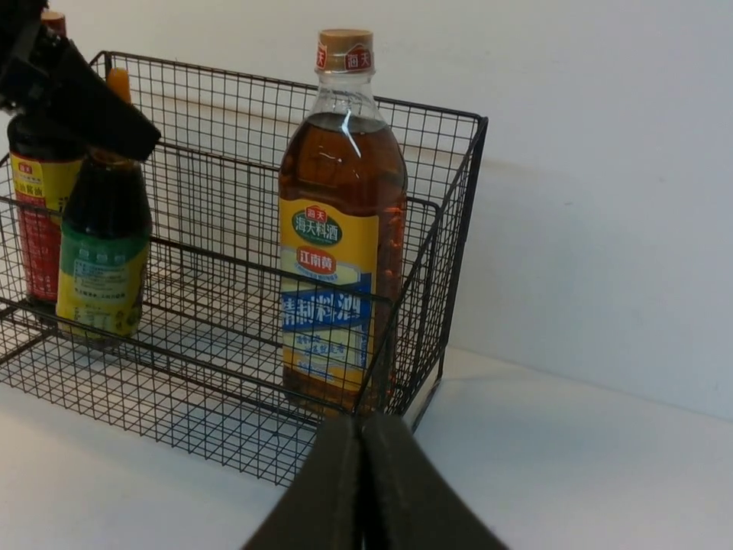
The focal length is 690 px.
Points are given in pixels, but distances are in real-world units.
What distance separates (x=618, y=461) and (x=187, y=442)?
340 millimetres

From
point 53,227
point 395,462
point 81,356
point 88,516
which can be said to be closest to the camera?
point 395,462

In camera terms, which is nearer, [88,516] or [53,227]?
[88,516]

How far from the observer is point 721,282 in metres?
0.570

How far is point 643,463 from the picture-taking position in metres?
0.557

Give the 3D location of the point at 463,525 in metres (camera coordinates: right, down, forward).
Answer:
(0.011, 0.029, 0.080)

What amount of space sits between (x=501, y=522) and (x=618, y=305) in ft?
0.747

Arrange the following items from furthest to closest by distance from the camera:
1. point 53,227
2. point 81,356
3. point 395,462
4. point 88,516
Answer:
point 81,356, point 53,227, point 88,516, point 395,462

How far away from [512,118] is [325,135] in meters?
0.205

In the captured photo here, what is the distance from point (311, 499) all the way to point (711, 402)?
616mm

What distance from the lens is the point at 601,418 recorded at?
0.606 metres

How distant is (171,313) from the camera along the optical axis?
27.74 inches

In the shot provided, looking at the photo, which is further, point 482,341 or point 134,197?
point 482,341

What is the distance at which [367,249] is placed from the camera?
452 mm

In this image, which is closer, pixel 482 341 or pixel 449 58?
pixel 449 58

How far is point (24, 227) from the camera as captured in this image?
55.3cm

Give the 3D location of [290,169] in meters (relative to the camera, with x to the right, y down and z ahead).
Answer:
(-0.050, -0.070, 0.458)

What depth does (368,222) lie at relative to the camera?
0.445 m

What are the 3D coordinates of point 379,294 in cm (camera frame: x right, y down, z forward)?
(0.9, 1.3, 47.2)

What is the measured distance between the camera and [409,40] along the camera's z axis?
58.1cm

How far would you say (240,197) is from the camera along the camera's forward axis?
2.255 feet

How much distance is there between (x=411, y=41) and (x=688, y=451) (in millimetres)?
405

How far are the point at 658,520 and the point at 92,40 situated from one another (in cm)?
66.4
